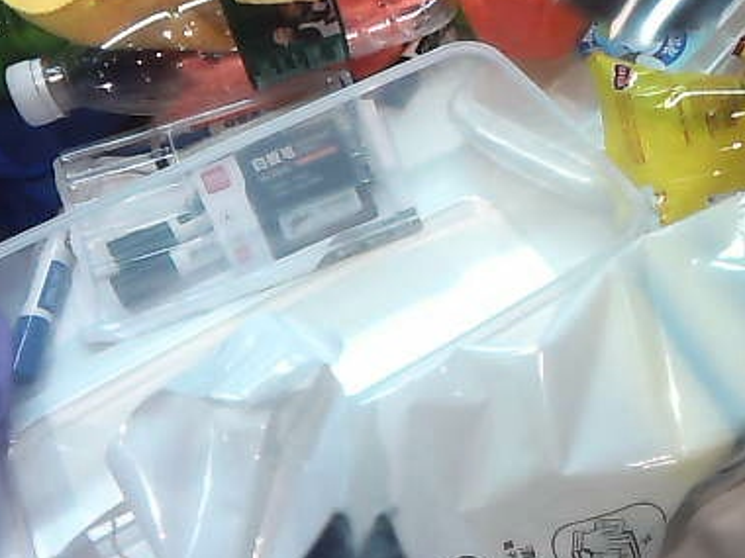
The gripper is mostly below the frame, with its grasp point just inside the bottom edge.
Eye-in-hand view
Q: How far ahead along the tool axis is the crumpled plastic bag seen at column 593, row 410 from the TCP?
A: 0.152 m
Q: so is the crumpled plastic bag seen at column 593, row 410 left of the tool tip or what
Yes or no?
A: No
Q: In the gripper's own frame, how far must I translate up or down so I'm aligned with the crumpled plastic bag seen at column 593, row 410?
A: Down: 0.119 m
